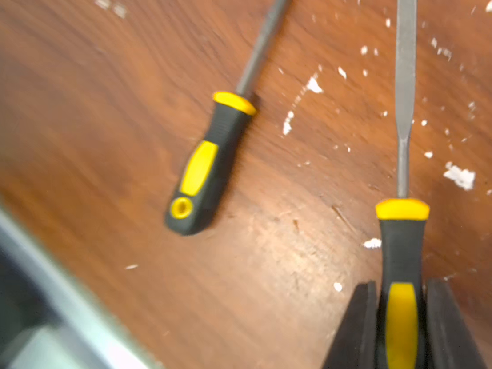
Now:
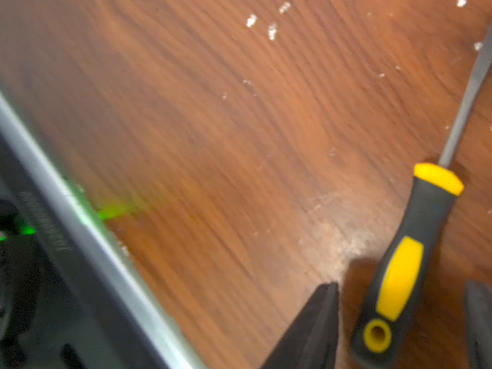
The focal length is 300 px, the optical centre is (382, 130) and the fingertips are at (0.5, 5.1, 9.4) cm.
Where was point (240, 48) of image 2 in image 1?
[93, 24]
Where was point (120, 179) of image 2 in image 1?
out of view
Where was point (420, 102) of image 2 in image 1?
[231, 55]
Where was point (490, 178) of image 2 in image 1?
[278, 104]
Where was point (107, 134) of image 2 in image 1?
out of view
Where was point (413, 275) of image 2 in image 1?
[209, 165]
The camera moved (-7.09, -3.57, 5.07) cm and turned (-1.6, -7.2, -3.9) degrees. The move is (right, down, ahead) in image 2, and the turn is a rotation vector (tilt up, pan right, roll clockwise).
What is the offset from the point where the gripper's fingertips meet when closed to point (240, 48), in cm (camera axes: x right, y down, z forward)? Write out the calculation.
Same point in image 1: (93, 24)
Lens distortion: small
Without the rotation = (93, 24) rotated by (1.6, 7.2, 3.9) degrees = (163, 9)
Shift in x = 163 - 240 = -77 px
Pixels from centre = 163 - 382 = -219 px
Depth = (focal length · move right - pixels from centre · move ahead) / shift = (300 · (-7.09) - (-219) · 5.07) / (-77) = (-2127 - (-1110.33)) / (-77) = -1016.67 / (-77) = 13.2 cm
Right of the camera ≈ -6.2 cm
Down from the camera ≈ -3.4 cm
Offset = (right, down, depth) - fingertips = (-6.2, -3.4, 13.2) - (0.5, 5.1, 9.4) = (-6.7, -8.5, 3.8) cm
Between the fingers? no
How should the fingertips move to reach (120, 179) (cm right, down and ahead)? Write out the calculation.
Same point in image 1: out of view, so can't triangulate
Depth ≈ 13.0 cm
Right of the camera = (x - centre x) · depth / focal length = (120 - 382) · 13.0 / 300 = -11.4 cm
Down from the camera = (y - centre y) · depth / focal length = (179 - 130) · 13.0 / 300 = 2.1 cm
Offset = (right, down, depth) - fingertips = (-11.4, 2.1, 13.0) - (0.5, 5.1, 9.4) = (-11.9, -3.0, 3.6) cm
Between the fingers? no
